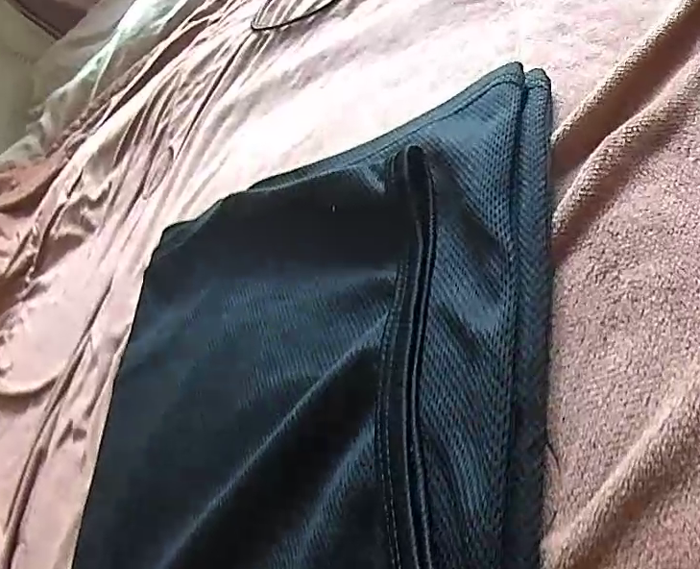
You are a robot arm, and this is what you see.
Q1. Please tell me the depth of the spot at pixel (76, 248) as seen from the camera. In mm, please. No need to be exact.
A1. 702 millimeters

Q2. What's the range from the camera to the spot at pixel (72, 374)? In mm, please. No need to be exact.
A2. 488 millimeters

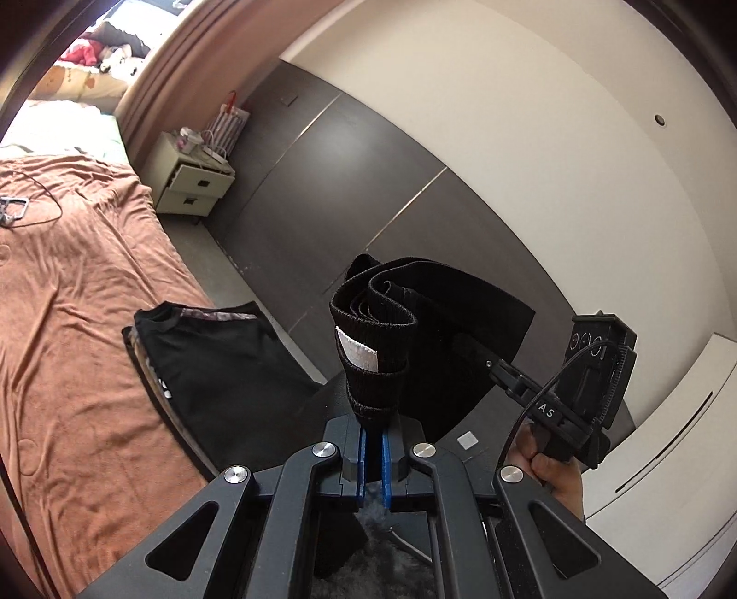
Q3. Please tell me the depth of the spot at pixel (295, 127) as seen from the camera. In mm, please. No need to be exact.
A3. 1205 millimeters

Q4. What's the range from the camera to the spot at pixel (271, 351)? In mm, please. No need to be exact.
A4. 523 millimeters

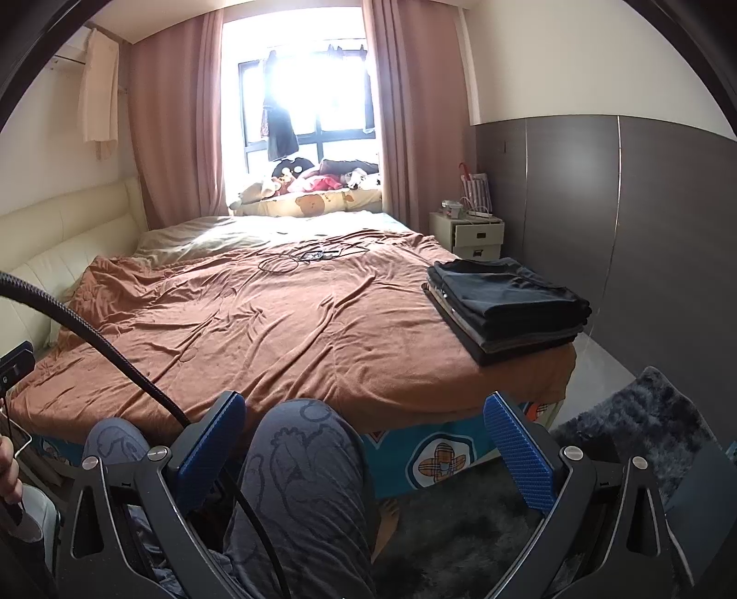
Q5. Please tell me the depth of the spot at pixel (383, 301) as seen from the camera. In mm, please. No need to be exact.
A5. 721 millimeters

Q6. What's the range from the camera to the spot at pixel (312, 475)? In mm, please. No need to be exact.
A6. 270 millimeters

